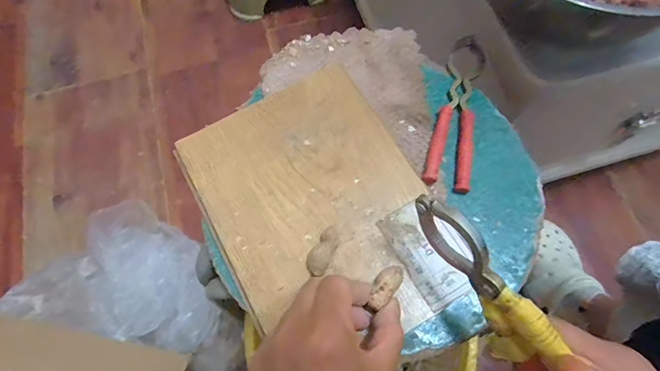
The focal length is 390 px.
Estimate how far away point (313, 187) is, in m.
0.306
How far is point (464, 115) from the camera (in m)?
0.342
